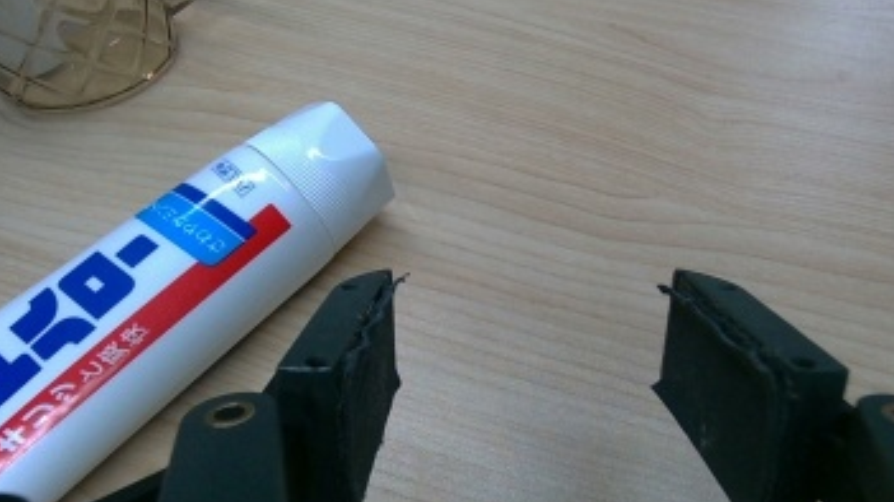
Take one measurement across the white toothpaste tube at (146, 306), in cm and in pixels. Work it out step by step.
Physical size: about 3.9 cm
Opposite edges: (94, 246), (203, 371)
Size in pixels = sqrt((203 - 94)^2 + (371 - 246)^2) = 166 px
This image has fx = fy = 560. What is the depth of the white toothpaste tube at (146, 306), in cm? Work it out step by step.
Distance = focal length * physical size / size in pixels = 560 * 3.9 / 166 = 13.2 cm
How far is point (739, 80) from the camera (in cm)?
22.0
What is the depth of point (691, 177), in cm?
19.0
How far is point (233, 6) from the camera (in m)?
0.25
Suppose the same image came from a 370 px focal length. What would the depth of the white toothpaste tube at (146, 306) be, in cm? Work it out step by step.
Distance = focal length * physical size / size in pixels = 370 * 3.9 / 166 = 8.7 cm
